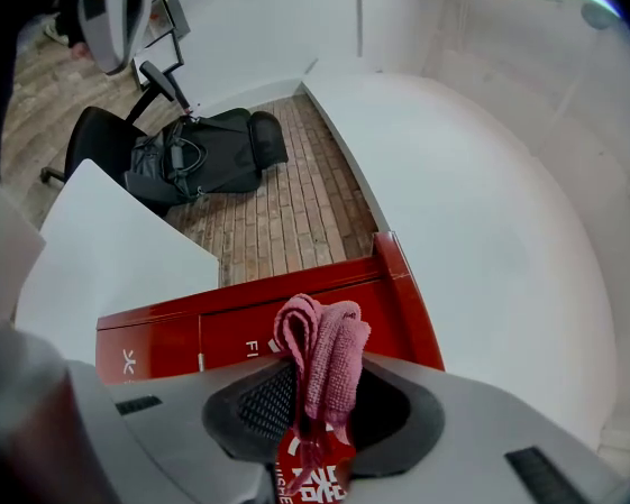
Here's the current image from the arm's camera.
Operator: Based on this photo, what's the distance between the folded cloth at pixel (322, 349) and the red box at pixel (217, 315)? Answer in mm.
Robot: ~131 mm
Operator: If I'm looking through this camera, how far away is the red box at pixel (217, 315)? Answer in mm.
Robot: ~155 mm
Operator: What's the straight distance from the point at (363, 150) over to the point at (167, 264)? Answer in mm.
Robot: ~886 mm
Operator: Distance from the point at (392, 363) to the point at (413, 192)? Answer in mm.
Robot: ~669 mm
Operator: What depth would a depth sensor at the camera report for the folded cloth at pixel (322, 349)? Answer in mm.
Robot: ~79 mm
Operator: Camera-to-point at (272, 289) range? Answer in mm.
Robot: ~161 mm
